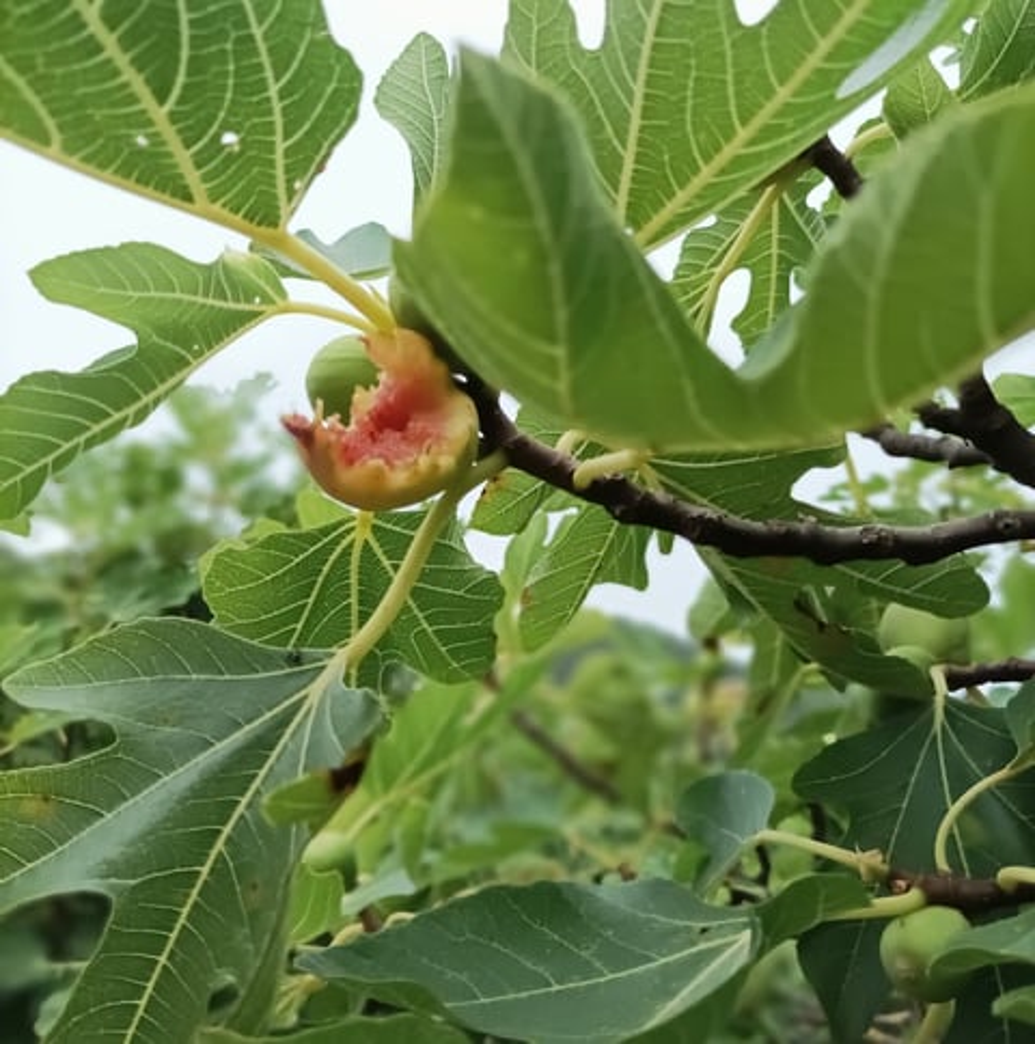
The sunlit leaf at pixel [354, 587] or the fig at pixel [391, 430], which one's closer? Reply in plain English.

The fig is the nearer one.

The thin twig at pixel [926, 447] or the unripe green fig at pixel [921, 952], which one's closer? Reply in plain English.

The unripe green fig is the nearer one.

The spot at pixel [218, 861] or the green leaf at pixel [550, 275], which one's closer? Reply in plain English.

The green leaf at pixel [550, 275] is the nearer one.

The spot at pixel [212, 898] or the spot at pixel [939, 182], which one's closer? Reply in plain English.

The spot at pixel [939, 182] is the nearer one.

At what distance from the camera does the spot at pixel [609, 104] appear? Measure in cm. Reply in plain English.

Close to 69.3 centimeters.

